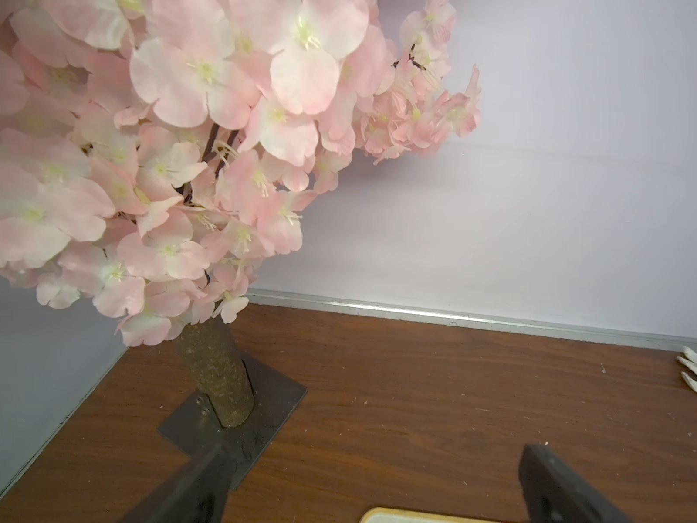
Straight-line range from the fingertips to the dark square metal base plate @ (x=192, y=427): 15.5 in.
